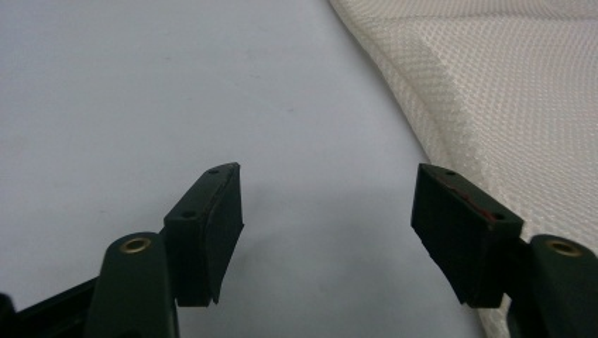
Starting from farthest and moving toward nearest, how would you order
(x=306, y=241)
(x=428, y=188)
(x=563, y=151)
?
(x=563, y=151) → (x=306, y=241) → (x=428, y=188)

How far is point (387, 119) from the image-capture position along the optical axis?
0.158 meters

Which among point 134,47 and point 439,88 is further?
point 134,47

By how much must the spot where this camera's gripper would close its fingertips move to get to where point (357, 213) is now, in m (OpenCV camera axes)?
(0.014, 0.011, 0.012)

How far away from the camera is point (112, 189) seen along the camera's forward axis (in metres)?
0.123

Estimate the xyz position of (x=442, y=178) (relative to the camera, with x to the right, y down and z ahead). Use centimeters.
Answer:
(4.0, 0.2, 8.6)

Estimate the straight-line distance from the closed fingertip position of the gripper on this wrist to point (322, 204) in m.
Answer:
0.015

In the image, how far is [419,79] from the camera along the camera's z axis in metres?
0.152

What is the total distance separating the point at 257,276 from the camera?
10.8cm

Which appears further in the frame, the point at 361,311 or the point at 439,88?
the point at 439,88

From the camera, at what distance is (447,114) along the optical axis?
0.451 ft

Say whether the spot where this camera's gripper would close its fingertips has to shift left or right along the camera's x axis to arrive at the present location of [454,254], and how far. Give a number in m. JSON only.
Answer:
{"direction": "right", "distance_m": 0.030}

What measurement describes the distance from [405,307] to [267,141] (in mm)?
89

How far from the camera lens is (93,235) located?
0.366 ft

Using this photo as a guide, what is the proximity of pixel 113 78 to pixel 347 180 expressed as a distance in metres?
0.134

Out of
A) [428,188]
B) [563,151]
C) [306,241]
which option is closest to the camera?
[428,188]

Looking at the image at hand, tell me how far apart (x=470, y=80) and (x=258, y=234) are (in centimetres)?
13.5

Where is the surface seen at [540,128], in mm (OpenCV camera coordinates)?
(121, -20, 152)

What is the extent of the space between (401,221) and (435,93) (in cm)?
6.5

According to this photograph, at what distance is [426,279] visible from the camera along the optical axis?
0.366 ft

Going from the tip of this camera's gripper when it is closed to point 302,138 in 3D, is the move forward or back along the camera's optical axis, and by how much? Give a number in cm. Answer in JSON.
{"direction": "forward", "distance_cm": 3.3}

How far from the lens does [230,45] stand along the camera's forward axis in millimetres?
186

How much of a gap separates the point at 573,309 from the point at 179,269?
73 millimetres

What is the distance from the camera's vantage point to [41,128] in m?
0.139

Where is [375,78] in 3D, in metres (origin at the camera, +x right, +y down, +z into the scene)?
(0.044, -0.053, 0.177)

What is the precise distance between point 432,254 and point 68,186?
13.7cm
